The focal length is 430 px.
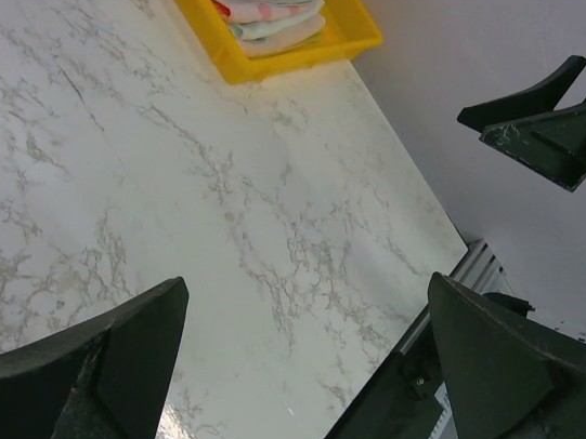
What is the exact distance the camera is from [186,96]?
56.1 cm

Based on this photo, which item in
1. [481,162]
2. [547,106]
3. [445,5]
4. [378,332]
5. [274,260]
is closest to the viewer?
[547,106]

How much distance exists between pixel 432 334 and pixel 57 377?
0.652 metres

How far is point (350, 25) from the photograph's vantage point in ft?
2.677

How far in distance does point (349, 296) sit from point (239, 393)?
21.1 cm

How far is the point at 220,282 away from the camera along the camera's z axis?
48.9cm

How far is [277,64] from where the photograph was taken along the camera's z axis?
1.970ft

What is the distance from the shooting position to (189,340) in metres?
0.443

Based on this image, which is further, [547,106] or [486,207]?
[486,207]

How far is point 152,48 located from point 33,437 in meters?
0.569

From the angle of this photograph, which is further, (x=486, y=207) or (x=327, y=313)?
(x=486, y=207)

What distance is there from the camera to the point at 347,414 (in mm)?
525

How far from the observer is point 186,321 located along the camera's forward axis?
449mm

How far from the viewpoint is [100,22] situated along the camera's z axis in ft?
1.727

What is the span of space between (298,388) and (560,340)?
0.446 metres

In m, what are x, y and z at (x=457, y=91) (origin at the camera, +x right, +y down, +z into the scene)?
(0.304, -0.237, 0.776)

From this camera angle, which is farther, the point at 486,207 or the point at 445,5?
the point at 486,207

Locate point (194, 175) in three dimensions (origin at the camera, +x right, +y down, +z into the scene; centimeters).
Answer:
(-11.9, -5.3, 52.1)

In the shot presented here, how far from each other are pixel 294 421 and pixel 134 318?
1.388 feet

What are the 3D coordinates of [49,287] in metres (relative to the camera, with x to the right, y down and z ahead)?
(-0.221, 0.061, 0.389)

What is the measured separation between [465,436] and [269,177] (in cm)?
49.8

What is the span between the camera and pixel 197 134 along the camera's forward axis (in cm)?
54.8

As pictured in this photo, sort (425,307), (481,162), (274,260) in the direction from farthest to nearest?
(481,162)
(425,307)
(274,260)
